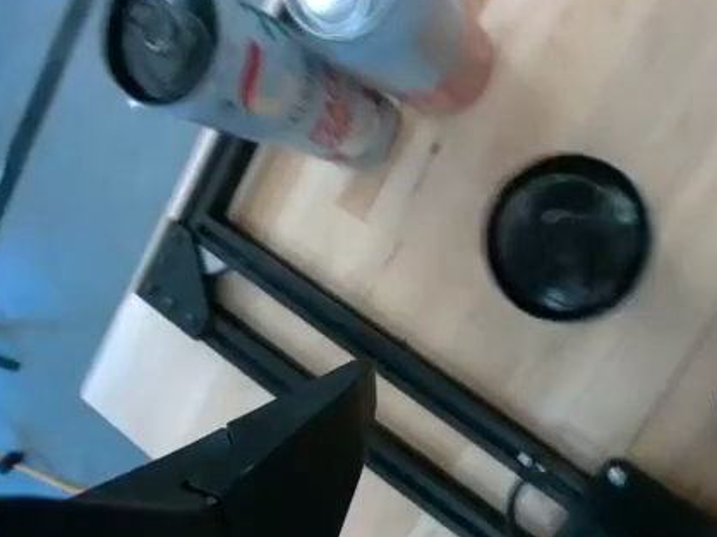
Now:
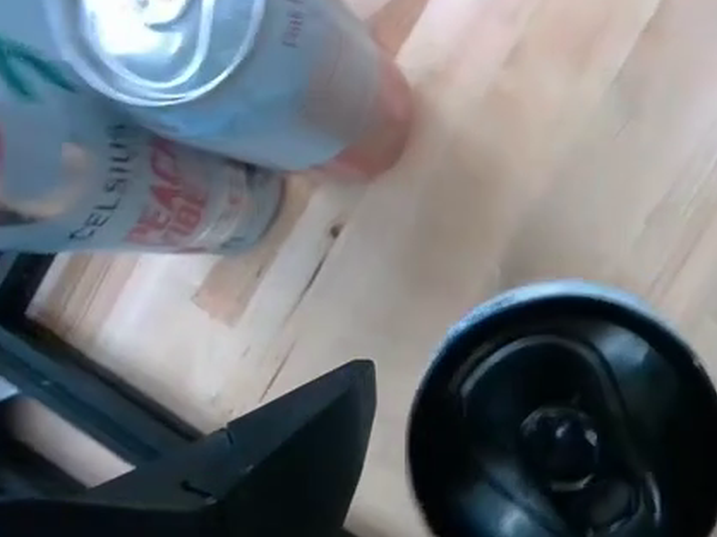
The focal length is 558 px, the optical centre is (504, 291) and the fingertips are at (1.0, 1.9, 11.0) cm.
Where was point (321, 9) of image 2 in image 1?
out of view
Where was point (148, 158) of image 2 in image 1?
[324, 83]
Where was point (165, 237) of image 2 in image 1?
[329, 140]
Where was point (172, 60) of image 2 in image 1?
[345, 12]
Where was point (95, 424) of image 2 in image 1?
[274, 289]
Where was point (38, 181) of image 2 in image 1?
[272, 89]
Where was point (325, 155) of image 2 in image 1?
[428, 82]
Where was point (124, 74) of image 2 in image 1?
[316, 20]
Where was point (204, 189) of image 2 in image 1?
[352, 109]
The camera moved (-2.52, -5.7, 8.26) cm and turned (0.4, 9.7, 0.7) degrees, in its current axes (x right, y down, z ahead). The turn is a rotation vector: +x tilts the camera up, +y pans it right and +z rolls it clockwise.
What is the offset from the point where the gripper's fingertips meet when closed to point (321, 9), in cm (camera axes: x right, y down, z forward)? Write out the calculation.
Same point in image 1: out of view, so can't triangulate
Depth ≈ 15.0 cm
Right of the camera = (x - centre x) × depth / focal length = (321 - 504) × 15.0 / 558 = -4.9 cm
Down from the camera = (y - centre y) × depth / focal length = (9 - 291) × 15.0 / 558 = -7.6 cm
From the fingertips = (right, down, depth) - fingertips = (-4.9, -7.6, 15.0) - (1.0, 1.9, 11.0) = (-5.9, -9.5, 4.0) cm
Would closing now pinch that exact spot? no
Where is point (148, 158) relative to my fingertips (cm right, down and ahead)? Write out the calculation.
Same point in image 1: (324, 83)
Lens distortion: small
With the camera's turn undone = (324, 83) rotated by (-0.4, -9.7, -0.7) degrees = (210, 75)
Shift in y = 75 - 158 = -83 px
Pixels from centre = 75 - 291 = -216 px
Depth = (focal length × move down - pixels from centre × move ahead) / shift = (558 × (-5.7) - (-216) × 8.26) / (-83) = (-3180.6 - (-1784.16)) / (-83) = -1396.44 / (-83) = 16.8 cm
Right of the camera = (x - centre x) × depth / focal length = (148 - 504) × 16.8 / 558 = -10.7 cm
Down from the camera = (y - centre y) × depth / focal length = (158 - 291) × 16.8 / 558 = -4.0 cm
From the fingertips = (right, down, depth) - fingertips = (-10.7, -4.0, 16.8) - (1.0, 1.9, 11.0) = (-11.7, -5.9, 5.8) cm
Would closing now pinch that exact spot? no
